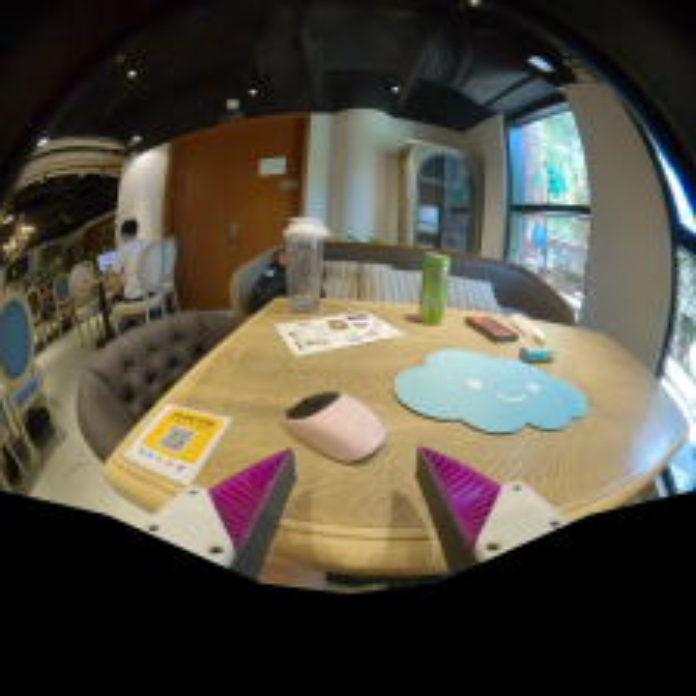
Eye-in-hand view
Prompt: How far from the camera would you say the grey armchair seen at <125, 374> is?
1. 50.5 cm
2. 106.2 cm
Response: 1.

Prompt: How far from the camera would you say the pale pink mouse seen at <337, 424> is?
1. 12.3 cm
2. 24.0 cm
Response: 2.

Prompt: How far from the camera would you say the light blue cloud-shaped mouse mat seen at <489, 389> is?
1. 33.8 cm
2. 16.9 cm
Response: 1.

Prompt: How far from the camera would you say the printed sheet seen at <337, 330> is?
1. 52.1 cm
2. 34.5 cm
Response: 1.

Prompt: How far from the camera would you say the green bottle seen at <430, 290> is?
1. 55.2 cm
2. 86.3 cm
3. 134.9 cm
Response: 1.

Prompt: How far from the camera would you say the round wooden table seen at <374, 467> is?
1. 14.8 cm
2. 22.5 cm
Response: 2.

